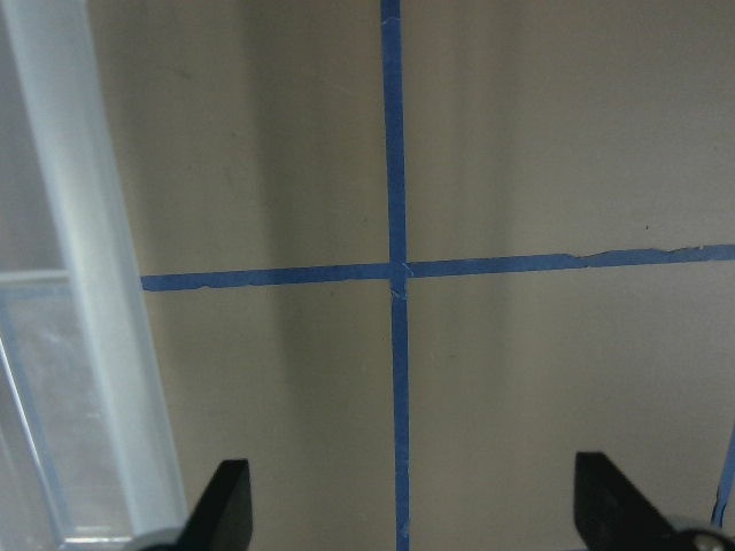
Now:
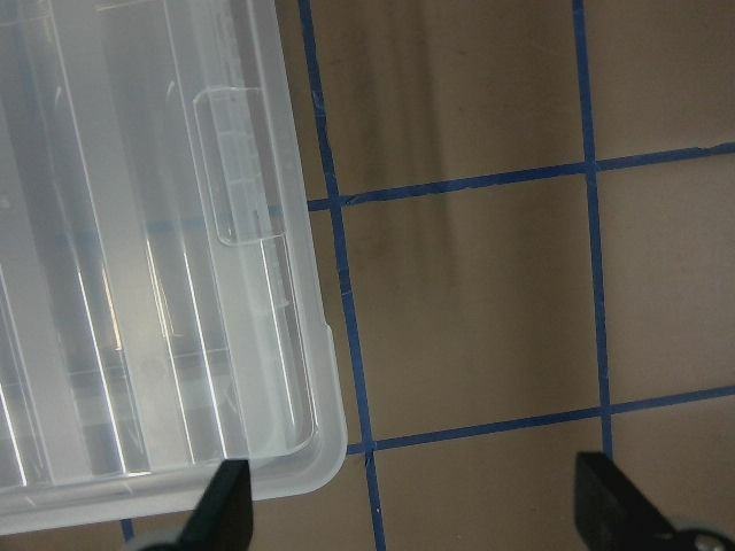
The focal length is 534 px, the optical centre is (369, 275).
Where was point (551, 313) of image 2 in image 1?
[333, 456]
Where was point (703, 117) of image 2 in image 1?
[582, 211]
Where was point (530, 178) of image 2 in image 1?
[303, 280]
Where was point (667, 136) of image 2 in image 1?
[522, 234]
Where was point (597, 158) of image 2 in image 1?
[410, 259]
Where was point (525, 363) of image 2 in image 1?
[295, 511]
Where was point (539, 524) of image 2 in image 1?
out of view
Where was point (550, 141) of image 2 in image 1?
[336, 229]
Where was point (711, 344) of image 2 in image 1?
[553, 504]
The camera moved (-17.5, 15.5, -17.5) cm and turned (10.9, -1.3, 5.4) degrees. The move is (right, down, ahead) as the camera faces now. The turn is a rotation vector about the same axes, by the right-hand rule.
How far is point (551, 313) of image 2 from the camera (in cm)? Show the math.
Same point in image 1: (333, 456)
Lens distortion: small
Without the rotation = (333, 456) rotated by (-10.9, 1.3, -5.4) degrees = (366, 581)
Disparity in y = 581 - 313 = 268 px
Pixels from centre = 581 - 275 = 306 px
Depth = (focal length × move down - pixels from centre × move ahead) / disparity = (534 × 15.5 - 306 × (-17.5)) / 268 = (8277 - (-5355)) / 268 = 13632 / 268 = 50.9 cm
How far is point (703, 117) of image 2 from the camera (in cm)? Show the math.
Same point in image 1: (582, 211)
Lens distortion: small
Without the rotation = (582, 211) rotated by (-10.9, 1.3, -5.4) degrees = (592, 292)
Disparity in y = 292 - 117 = 175 px
Pixels from centre = 292 - 275 = 17 px
Depth = (focal length × move down - pixels from centre × move ahead) / disparity = (534 × 15.5 - 17 × (-17.5)) / 175 = (8277 - (-297.5)) / 175 = 8574.5 / 175 = 49.0 cm
